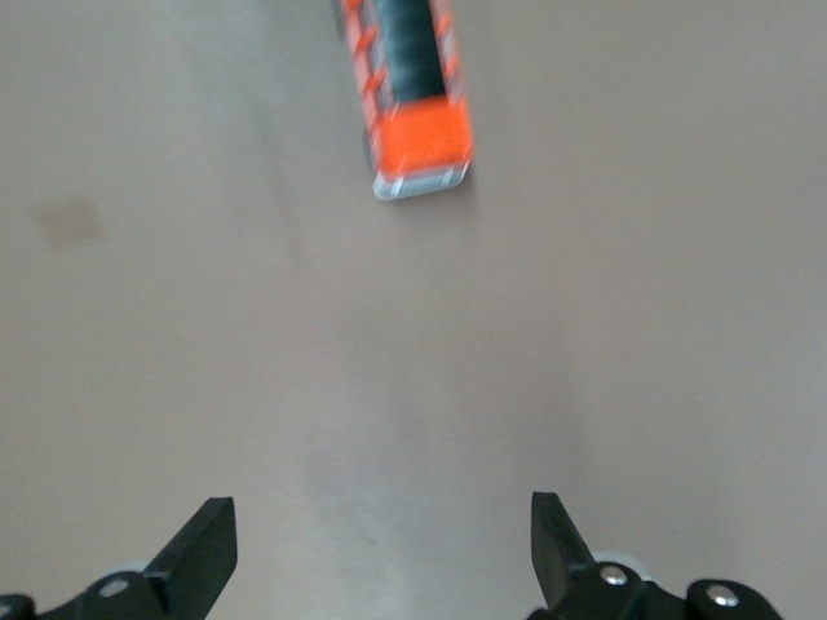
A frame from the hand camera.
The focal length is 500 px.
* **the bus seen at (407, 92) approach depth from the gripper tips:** 8.1 centimeters
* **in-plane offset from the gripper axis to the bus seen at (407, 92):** right 0.6 centimeters and up 15.9 centimeters
